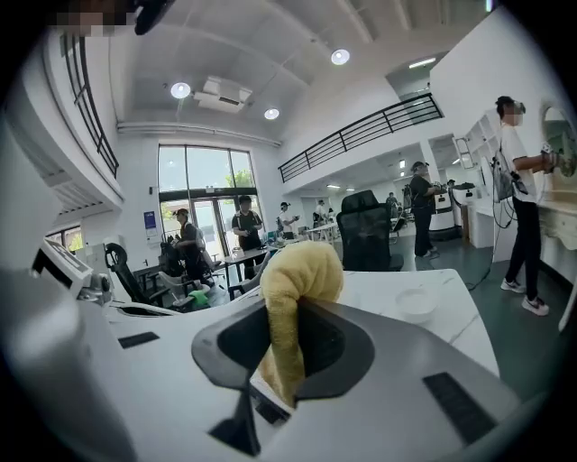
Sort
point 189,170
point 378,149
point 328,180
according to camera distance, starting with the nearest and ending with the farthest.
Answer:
point 378,149
point 189,170
point 328,180

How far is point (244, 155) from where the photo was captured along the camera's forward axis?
5.391 meters

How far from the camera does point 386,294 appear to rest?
347 millimetres

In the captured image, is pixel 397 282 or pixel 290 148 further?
pixel 290 148

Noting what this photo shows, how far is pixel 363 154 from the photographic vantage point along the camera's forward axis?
345.0 centimetres

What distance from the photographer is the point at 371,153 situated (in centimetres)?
327.8

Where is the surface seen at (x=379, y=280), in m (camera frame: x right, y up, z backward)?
(0.342, -0.189, -0.435)

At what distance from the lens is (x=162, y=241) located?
3.033m

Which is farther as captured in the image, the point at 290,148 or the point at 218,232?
the point at 290,148

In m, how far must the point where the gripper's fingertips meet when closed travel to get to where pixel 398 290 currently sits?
0.451

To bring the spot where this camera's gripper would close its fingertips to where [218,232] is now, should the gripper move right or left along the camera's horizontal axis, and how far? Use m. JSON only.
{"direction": "left", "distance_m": 2.327}

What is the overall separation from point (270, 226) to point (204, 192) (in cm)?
274.2

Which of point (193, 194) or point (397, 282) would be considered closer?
point (397, 282)

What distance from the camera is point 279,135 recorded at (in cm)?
573.3

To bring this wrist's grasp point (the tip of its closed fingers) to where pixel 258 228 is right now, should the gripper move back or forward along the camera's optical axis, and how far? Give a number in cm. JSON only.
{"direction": "forward", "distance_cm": 224.9}

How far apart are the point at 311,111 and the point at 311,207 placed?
423.8cm

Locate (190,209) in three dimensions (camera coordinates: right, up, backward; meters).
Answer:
(-3.104, 0.635, -3.827)

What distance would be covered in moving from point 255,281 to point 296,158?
5.547 m

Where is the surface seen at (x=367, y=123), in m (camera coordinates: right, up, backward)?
(2.403, 3.195, -3.121)

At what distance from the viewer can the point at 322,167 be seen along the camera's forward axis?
455.9 cm

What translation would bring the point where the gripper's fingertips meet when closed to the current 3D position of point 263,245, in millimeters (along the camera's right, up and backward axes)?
(-380, -215, -2095)

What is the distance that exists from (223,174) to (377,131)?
5.352 metres

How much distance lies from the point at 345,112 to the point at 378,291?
5.361 m

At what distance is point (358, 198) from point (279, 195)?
5053 mm

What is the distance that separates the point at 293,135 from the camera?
5188 millimetres

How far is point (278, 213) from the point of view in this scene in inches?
228.45

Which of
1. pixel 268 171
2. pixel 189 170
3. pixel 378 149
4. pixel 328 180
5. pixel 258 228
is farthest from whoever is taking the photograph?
pixel 268 171
